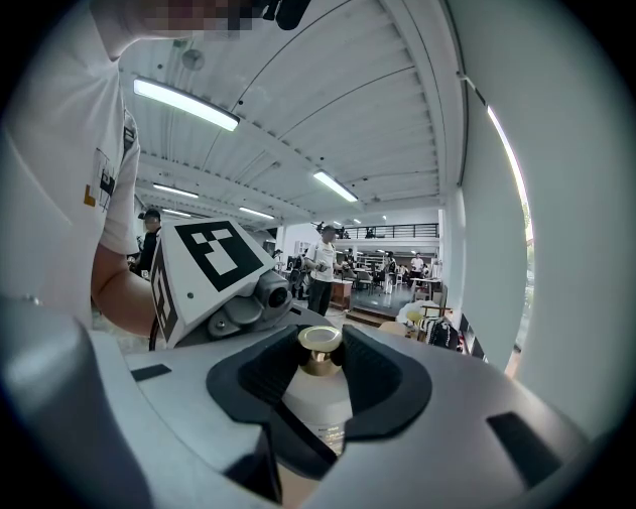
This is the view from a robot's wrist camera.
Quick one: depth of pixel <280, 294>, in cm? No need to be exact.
13 cm
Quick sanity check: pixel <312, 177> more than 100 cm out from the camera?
yes
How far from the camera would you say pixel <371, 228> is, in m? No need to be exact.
4.76 m
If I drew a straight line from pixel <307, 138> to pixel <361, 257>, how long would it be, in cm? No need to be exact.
394 cm
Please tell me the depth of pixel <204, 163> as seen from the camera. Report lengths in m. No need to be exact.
2.33 m
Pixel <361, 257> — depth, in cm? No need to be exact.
495 cm
